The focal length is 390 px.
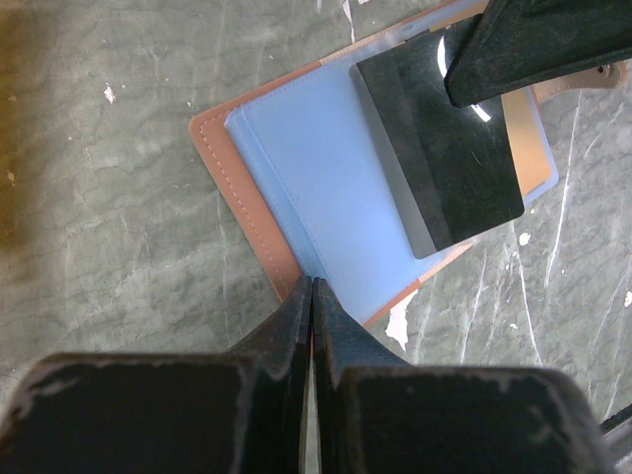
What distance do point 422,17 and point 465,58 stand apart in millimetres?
31

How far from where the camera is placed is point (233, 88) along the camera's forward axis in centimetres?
14.0

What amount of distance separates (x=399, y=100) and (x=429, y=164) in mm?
28

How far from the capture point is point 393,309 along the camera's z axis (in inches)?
6.89

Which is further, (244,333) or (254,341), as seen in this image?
(244,333)

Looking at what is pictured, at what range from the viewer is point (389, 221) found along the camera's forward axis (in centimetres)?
16.3

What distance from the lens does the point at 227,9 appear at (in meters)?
0.14

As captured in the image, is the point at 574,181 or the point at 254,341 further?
the point at 574,181

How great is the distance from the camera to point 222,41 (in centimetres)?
13.7

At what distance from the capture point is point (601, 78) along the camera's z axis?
16.7 cm

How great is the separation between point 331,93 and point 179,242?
0.08 meters

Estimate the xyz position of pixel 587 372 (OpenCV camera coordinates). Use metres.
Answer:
(0.166, 0.083, 0.237)

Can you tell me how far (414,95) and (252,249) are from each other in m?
0.09

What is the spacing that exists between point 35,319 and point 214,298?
55 mm

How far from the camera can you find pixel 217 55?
0.14 meters

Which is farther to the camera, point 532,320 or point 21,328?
point 532,320

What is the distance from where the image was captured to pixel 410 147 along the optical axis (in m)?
0.16

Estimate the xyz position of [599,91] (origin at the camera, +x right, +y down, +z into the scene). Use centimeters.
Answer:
(16.1, -8.3, 22.0)

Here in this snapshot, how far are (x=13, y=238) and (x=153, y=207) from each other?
1.61 inches

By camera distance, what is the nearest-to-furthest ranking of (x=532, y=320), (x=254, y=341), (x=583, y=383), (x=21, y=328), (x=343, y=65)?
(x=254, y=341) < (x=21, y=328) < (x=343, y=65) < (x=532, y=320) < (x=583, y=383)

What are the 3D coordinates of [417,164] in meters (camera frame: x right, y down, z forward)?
(0.041, -0.029, 0.159)

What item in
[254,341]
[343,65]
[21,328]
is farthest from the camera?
[343,65]

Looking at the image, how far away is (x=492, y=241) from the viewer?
19.6 centimetres
